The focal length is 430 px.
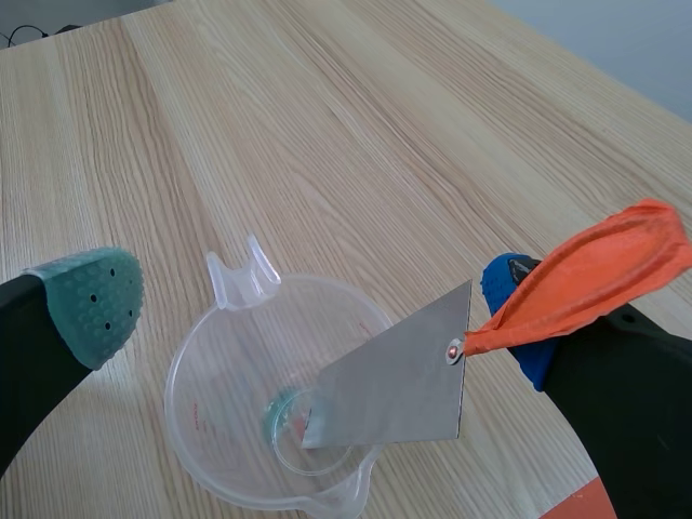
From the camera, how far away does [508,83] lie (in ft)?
1.331

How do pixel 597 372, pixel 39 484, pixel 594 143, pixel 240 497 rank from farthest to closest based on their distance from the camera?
pixel 594 143
pixel 39 484
pixel 240 497
pixel 597 372

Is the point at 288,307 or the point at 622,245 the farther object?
the point at 288,307

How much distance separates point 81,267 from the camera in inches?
3.49

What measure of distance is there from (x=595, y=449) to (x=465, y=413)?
0.539 ft

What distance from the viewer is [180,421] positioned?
15.9 cm

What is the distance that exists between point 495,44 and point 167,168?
0.355 metres

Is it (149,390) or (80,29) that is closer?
(149,390)

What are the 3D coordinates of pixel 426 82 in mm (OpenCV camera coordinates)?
(72, -171, 413)

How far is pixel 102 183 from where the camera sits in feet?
1.171

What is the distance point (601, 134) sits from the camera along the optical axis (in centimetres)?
35.8

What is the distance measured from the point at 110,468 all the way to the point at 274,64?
390mm

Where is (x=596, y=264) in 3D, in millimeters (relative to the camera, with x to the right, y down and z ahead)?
(50, 1, 87)

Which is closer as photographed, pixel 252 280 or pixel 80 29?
pixel 252 280

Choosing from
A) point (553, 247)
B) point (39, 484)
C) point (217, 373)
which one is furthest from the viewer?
point (553, 247)

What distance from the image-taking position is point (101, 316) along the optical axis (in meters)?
0.094

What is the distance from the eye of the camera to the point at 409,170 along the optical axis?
0.346m

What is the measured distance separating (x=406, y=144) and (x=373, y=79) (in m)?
0.101

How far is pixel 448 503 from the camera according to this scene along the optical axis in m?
0.212

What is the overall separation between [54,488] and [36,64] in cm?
46.6

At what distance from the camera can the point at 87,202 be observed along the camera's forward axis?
345mm

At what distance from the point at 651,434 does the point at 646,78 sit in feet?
1.881

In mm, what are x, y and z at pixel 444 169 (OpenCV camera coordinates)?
(75, -72, 345)
